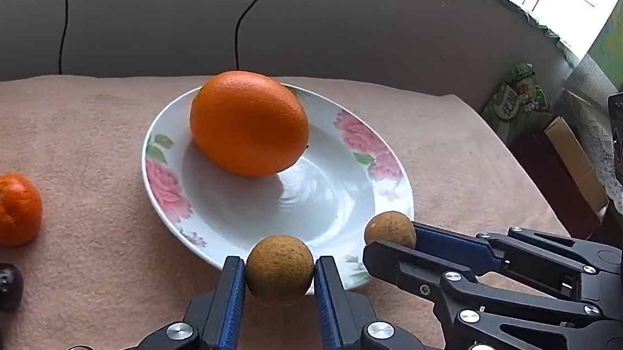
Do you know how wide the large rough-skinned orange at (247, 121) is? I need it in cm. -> About 7.4cm.
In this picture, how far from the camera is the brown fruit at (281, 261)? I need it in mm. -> Somewhere near 114mm.
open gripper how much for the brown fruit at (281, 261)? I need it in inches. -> The brown fruit at (281, 261): about 0.9in.
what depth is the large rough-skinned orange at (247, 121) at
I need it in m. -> Maybe 0.196m.
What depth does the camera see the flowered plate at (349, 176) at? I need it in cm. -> Somewhere near 25.2cm.
